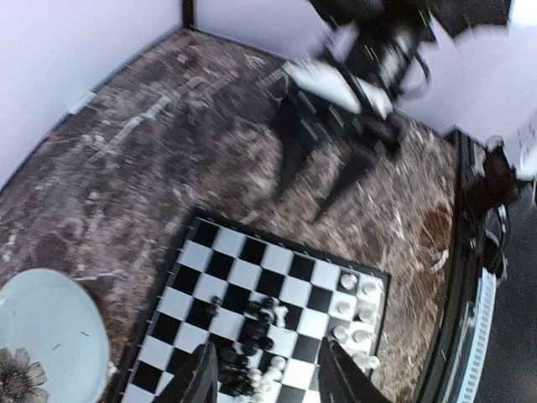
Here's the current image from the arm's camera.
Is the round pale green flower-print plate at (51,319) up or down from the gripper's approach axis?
It's down.

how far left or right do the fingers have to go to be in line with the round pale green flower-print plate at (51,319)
26.9cm left, more or less.

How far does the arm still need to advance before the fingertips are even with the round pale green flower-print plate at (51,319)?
Looks like 13.0cm.

